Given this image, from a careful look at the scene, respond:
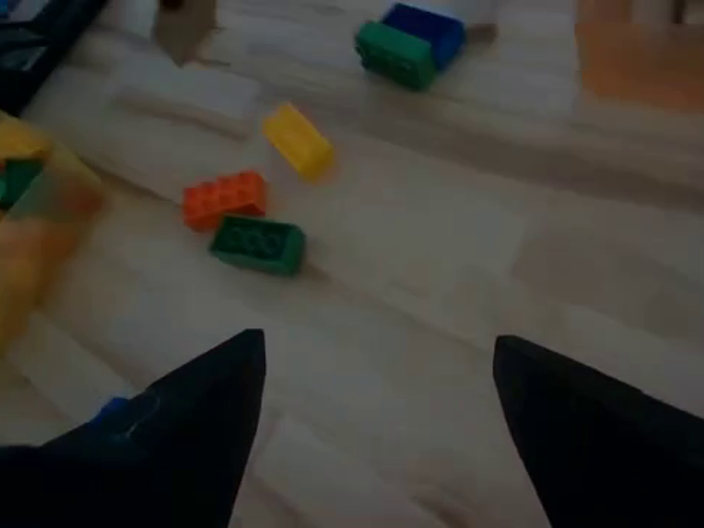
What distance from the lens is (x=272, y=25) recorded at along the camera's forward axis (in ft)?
1.506

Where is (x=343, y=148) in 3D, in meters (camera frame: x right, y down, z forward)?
(-0.007, -0.089, 0.371)

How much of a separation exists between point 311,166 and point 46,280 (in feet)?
0.872

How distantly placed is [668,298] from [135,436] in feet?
0.923

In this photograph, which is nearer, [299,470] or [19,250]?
[299,470]

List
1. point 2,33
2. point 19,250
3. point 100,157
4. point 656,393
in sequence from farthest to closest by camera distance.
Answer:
point 2,33 → point 100,157 → point 19,250 → point 656,393

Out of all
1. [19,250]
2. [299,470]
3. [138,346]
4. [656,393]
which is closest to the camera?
[656,393]

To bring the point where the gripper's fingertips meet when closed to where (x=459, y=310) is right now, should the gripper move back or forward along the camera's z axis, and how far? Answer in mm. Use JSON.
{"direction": "forward", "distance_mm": 184}

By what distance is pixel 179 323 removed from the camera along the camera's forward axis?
13.98 inches

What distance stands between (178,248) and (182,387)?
0.333 meters

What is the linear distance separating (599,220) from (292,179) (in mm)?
217

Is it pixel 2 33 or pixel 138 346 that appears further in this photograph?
pixel 2 33

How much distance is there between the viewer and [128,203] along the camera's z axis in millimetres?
426

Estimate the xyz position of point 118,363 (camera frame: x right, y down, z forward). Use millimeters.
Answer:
(-180, 76, 360)

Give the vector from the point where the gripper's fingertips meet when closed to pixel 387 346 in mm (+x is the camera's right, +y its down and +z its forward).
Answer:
(14, 32, 188)

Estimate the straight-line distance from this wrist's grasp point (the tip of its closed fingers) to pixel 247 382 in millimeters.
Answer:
34

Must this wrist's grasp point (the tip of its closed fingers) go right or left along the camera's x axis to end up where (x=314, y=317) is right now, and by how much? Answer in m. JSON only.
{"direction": "left", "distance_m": 0.033}

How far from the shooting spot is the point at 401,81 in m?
0.373

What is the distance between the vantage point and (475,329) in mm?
286

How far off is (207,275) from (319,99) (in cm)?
17.3

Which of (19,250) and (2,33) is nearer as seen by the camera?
(19,250)

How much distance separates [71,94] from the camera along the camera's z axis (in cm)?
52.8

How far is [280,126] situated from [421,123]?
10.9 centimetres

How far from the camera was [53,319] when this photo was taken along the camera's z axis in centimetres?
40.0

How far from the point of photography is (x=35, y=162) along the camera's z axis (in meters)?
0.428

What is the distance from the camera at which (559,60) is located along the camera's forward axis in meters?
0.340

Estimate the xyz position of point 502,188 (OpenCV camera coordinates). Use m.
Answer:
(0.098, -0.049, 0.316)
